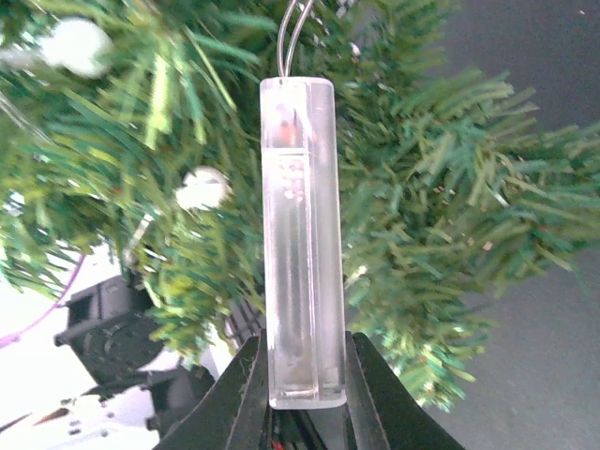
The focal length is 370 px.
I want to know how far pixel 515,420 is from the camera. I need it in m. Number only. 0.239
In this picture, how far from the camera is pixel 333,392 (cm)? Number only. 7.9
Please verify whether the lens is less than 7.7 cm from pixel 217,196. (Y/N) N
